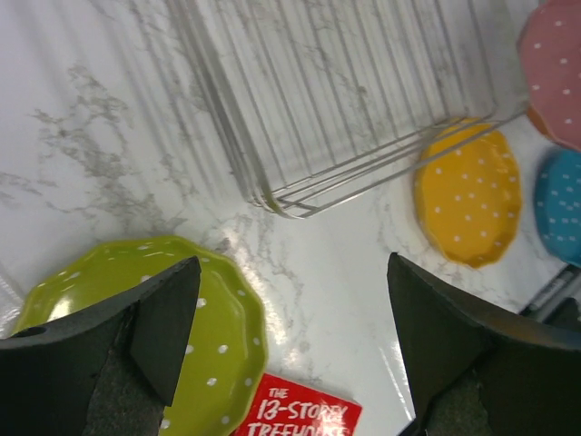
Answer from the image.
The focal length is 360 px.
Which way should the wrist camera pan, right or left, to push the orange plate near (468, 200) out of the image soonest?

left

Which of the image's two halves, left or right, should you print if you want the part of the orange plate near (468, 200) out of the print?

left

